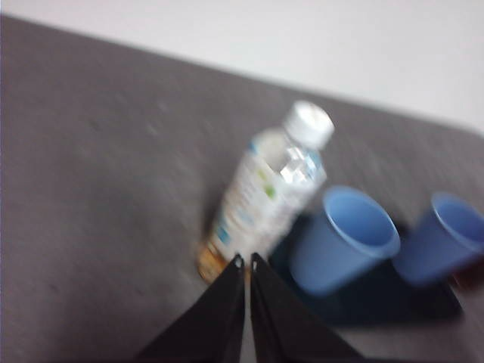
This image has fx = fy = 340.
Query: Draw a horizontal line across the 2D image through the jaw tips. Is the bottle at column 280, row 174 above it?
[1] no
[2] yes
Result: [2] yes
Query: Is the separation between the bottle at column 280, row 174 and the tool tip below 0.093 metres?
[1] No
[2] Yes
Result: [1] No
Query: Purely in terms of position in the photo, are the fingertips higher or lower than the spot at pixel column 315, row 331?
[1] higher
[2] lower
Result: [1] higher
